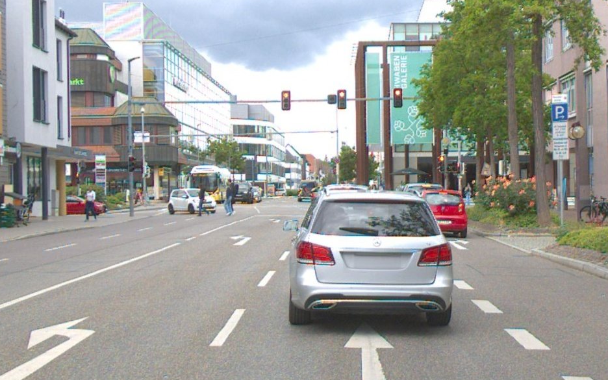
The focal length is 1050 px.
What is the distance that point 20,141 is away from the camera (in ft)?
153

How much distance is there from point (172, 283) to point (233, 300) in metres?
2.65

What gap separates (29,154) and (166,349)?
46.5 metres

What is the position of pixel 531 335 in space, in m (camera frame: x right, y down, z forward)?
(2.42, 1.47, 11.04)

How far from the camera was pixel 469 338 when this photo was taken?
35.4 feet

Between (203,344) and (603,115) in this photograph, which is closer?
(203,344)

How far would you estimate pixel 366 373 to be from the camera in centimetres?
879

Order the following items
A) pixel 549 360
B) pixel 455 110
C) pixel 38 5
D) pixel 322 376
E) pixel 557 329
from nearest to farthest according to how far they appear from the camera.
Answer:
pixel 322 376 < pixel 549 360 < pixel 557 329 < pixel 455 110 < pixel 38 5

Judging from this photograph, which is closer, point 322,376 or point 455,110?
point 322,376

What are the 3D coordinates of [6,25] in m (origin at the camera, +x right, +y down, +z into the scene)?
(-12.85, -6.84, 46.46)

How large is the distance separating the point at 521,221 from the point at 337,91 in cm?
2222

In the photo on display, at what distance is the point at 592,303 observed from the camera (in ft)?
47.3

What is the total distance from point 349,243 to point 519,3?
936 inches

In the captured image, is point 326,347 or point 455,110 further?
point 455,110

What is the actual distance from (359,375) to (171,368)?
62.9 inches

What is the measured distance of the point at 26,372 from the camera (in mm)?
8809

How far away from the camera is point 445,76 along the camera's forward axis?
46221mm

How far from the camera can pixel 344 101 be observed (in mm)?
57397

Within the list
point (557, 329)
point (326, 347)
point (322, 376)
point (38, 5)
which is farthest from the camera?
point (38, 5)

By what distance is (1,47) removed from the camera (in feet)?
141

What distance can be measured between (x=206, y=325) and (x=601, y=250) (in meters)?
11.9

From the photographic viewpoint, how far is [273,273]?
18.7 metres

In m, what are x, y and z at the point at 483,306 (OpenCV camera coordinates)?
(2.35, 1.46, 13.62)
